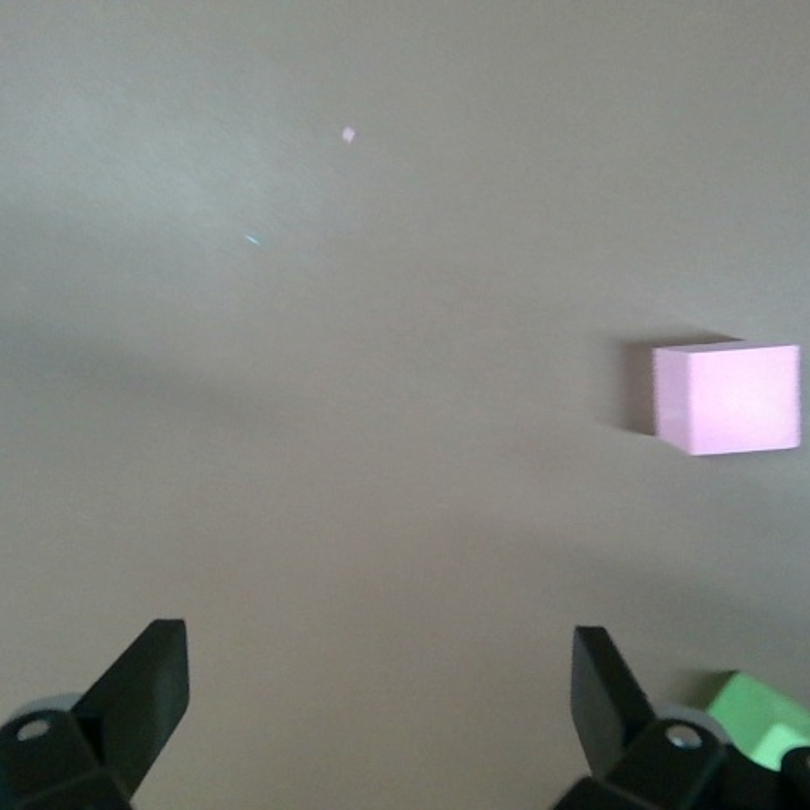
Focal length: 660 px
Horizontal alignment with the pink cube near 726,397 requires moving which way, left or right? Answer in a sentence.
To bring the tool in line with the pink cube near 726,397, nudge it right.
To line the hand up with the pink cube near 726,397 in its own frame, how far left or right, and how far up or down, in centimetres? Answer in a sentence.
To center the pink cube near 726,397 on the tool axis, the gripper moves 18.4 cm right and 5.2 cm up.
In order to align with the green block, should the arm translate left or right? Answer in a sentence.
In this image, the green block sits on the gripper's right.
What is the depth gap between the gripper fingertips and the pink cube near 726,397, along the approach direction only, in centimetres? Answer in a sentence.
The forward offset of the pink cube near 726,397 from the gripper's fingertips along the gripper's pointing direction is 21.4 cm.
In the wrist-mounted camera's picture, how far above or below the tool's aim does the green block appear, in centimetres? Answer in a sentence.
In the eye-in-hand camera, the up/down gap between the gripper's aim and the green block is 15.7 cm down.
